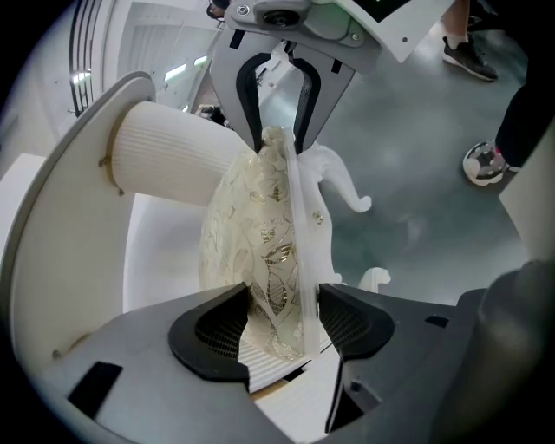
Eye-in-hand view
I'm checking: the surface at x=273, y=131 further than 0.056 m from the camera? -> Yes.
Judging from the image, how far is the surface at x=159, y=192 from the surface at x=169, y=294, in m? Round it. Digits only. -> 0.46
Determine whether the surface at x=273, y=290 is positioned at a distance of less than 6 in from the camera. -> Yes.
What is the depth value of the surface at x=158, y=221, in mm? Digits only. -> 513
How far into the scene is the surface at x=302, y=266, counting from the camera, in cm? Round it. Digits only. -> 9
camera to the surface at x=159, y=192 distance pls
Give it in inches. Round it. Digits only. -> 12
